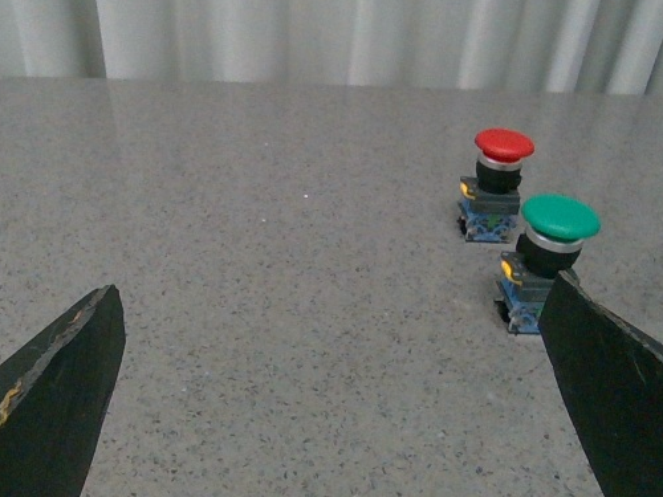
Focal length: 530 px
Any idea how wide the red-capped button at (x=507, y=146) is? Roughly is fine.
4 centimeters.
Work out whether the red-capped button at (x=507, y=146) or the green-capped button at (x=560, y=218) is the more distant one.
The red-capped button.
